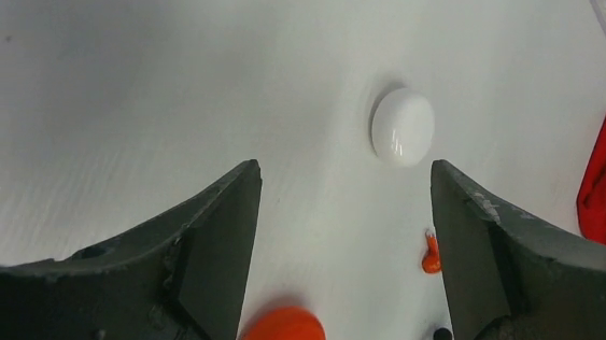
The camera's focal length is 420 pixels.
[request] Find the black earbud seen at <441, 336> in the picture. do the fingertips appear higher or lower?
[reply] higher
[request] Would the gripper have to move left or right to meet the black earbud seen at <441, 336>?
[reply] right
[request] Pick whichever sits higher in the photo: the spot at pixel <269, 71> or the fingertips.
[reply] the spot at pixel <269, 71>
